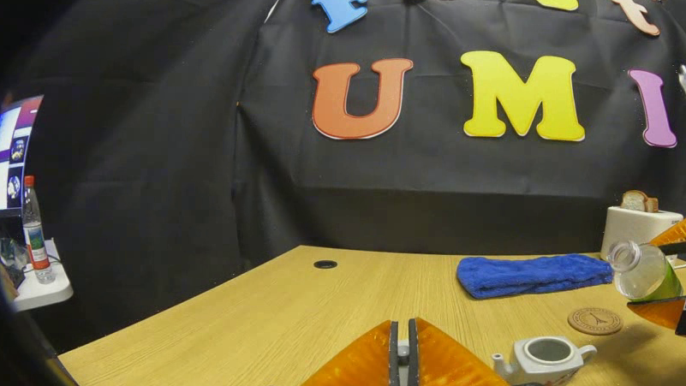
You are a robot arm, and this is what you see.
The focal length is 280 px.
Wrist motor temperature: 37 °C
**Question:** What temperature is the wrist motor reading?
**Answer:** The wrist motor is reading 37 °C.

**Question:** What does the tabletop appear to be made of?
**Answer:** Wood or wood-look laminate

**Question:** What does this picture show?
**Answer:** A robot's orange grippers reach over a light wooden table holding a blue towel, a small white teapot, a round coaster and a toaster with bread, in front of a black backdrop with colourful letters.

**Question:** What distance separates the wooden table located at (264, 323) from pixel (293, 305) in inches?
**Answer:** approx. 2.7 in

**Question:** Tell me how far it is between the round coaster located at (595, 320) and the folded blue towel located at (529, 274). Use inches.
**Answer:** approx. 6.2 in

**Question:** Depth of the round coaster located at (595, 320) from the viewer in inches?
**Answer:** approx. 8.0 in

